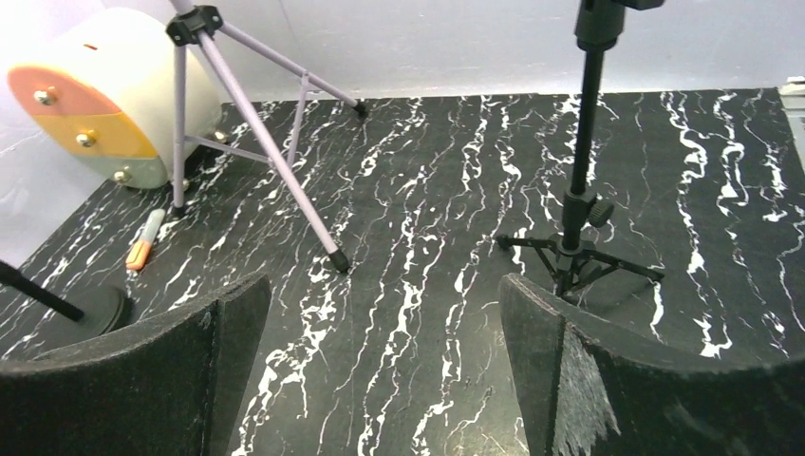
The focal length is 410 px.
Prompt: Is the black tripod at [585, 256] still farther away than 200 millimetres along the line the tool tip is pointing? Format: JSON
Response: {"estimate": false}

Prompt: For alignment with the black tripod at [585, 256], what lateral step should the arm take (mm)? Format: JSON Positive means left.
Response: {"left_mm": -170}

